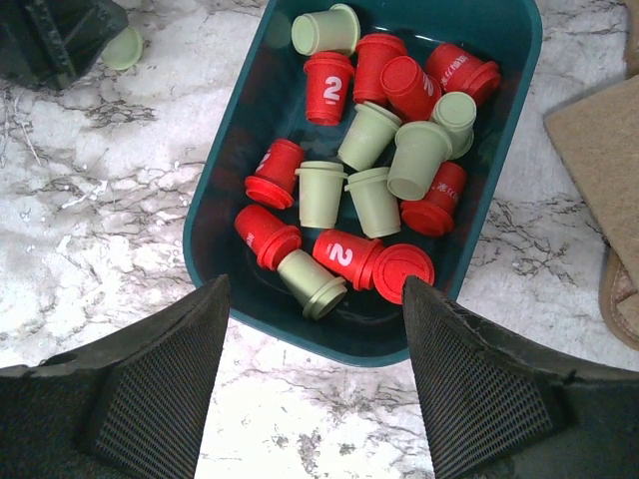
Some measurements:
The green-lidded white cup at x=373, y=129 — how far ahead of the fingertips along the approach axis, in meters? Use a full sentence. The approach depth from the fingertips to the green-lidded white cup at x=373, y=129 is about 0.141 m.
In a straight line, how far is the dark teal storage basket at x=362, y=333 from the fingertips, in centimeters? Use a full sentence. From the end effector fingertips to the dark teal storage basket at x=362, y=333 it is 12.5 cm.
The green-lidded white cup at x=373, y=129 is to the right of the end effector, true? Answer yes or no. yes
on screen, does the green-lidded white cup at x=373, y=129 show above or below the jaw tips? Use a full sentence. The green-lidded white cup at x=373, y=129 appears above the jaw tips in the image.
